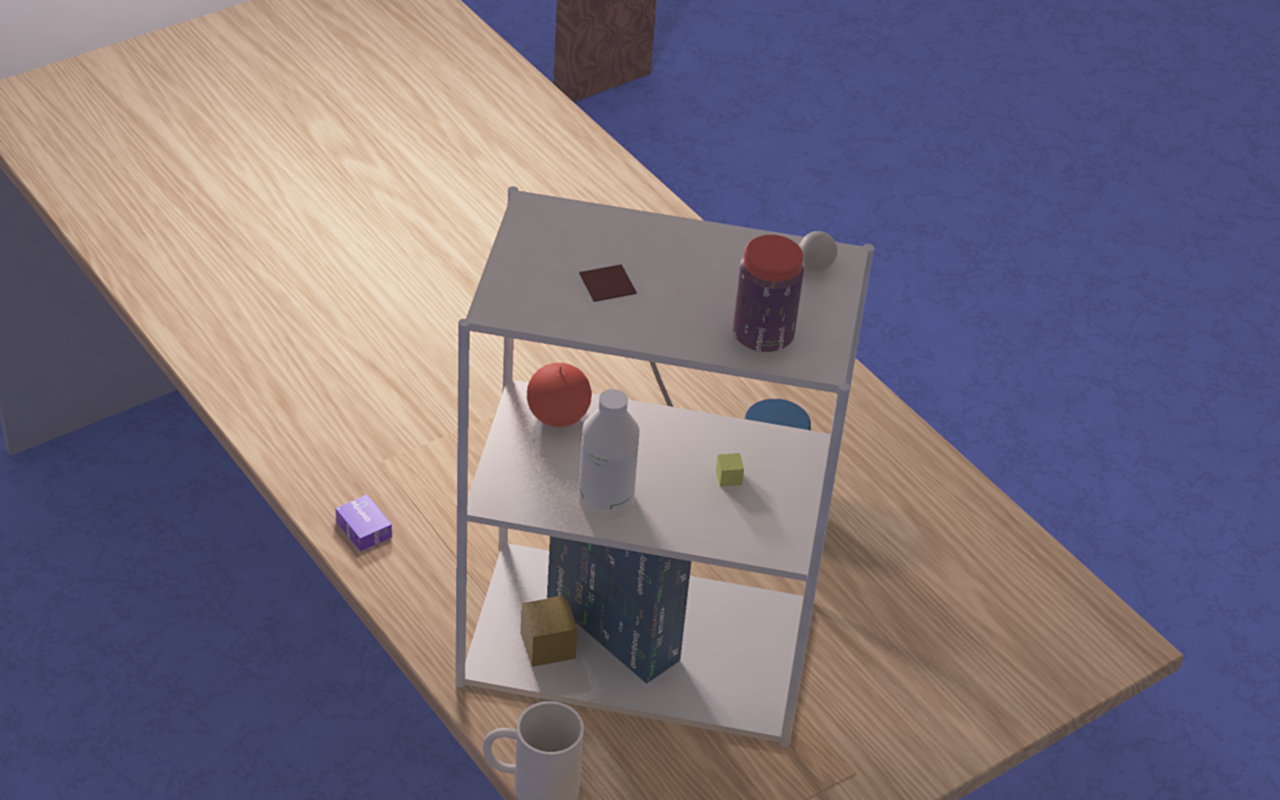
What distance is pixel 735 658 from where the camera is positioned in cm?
265.7

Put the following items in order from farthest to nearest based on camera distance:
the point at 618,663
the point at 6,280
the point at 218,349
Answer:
the point at 6,280 → the point at 218,349 → the point at 618,663

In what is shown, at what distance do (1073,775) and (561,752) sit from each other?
1349mm

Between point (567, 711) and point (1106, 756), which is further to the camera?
point (1106, 756)

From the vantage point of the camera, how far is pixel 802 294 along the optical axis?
7.545 ft

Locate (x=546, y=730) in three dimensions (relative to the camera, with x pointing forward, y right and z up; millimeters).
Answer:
(2504, -103, -364)

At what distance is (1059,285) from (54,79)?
1.966 m

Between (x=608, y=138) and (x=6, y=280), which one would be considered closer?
(x=608, y=138)

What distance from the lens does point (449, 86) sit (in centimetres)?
346.7

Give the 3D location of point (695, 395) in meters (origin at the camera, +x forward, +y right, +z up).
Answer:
(2.998, 0.073, 0.006)

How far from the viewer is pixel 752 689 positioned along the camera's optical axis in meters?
2.625

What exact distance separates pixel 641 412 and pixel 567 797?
1.424 feet

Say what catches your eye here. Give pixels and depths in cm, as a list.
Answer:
- box [363, 523]: 276.1 cm
- bottle [609, 458]: 236.9 cm

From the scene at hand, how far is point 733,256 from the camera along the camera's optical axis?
233.7cm

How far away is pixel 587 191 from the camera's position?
330.0 cm

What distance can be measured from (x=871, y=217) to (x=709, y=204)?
0.322 meters

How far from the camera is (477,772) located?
345.7 centimetres

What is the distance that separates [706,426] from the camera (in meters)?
2.545
